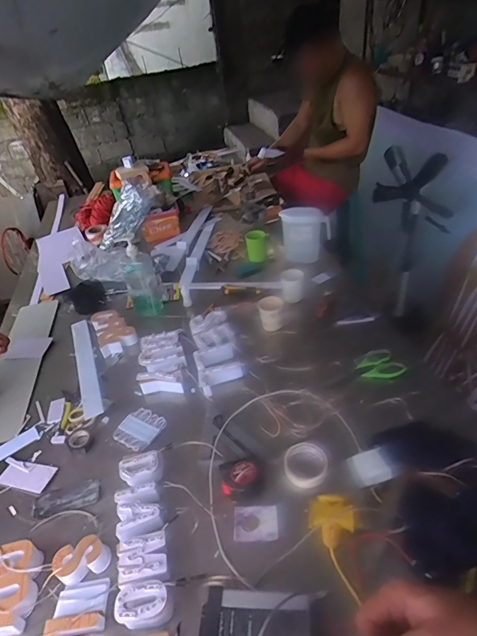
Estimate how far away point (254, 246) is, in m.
1.428
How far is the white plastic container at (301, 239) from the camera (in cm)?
141.2
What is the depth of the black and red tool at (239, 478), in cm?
81.4
